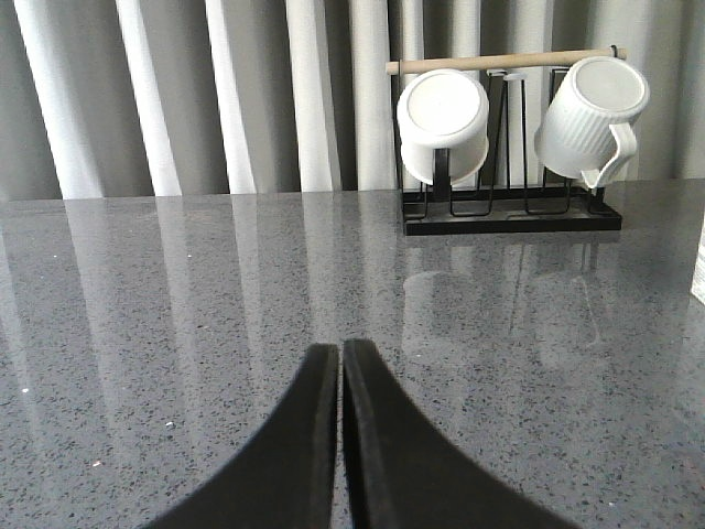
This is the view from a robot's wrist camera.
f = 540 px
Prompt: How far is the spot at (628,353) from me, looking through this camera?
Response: approximately 35.7 cm

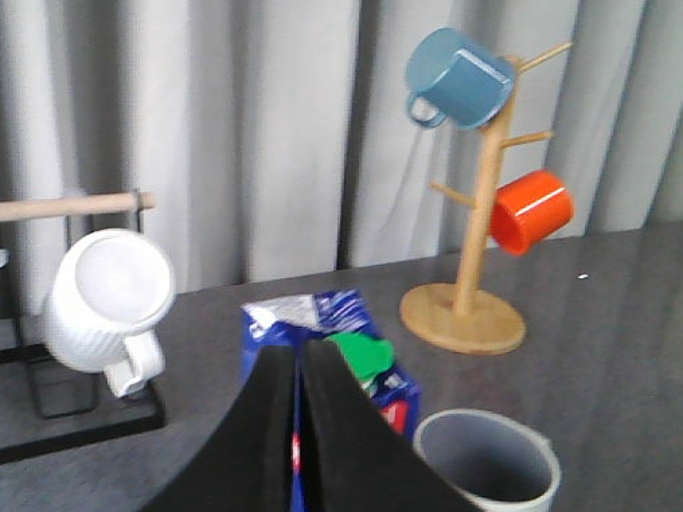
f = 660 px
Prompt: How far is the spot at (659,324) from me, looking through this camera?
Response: approximately 73.2 cm

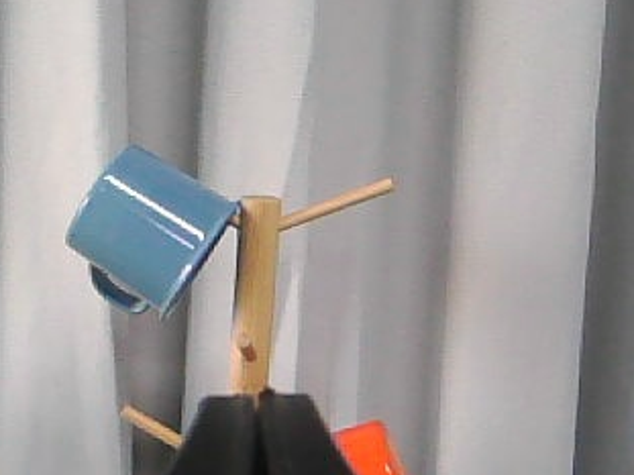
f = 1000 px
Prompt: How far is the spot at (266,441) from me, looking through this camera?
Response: approximately 9.9 cm

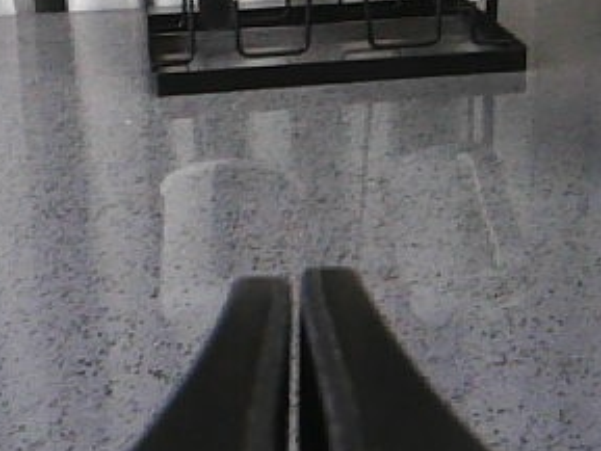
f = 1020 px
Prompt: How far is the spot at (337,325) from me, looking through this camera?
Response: approximately 9.9 cm

